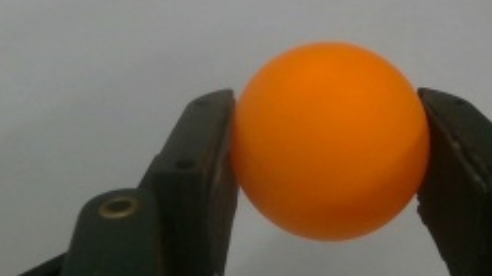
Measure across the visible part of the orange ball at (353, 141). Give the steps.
True size ≈ 3.6 cm
Endpoints: (232, 141), (428, 141)
Apparent size = 428 − 232 = 196 px
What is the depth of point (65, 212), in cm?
17.1
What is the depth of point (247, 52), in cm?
22.9
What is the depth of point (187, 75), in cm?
21.4
